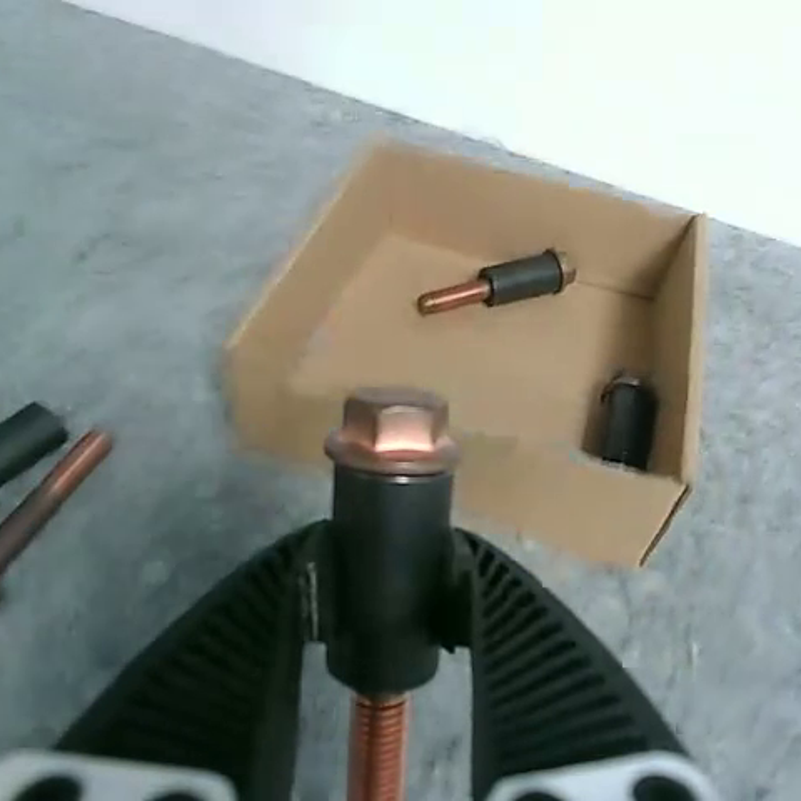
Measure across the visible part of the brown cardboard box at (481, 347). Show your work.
True span ≈ 14.9 cm
Opposite edges: (265, 294), (697, 400)
Span in pixels = sqrt((697 - 265)^2 + (400 - 294)^2) = 445 px
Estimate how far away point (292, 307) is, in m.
0.279
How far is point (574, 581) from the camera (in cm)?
25.3
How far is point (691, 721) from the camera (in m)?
0.225
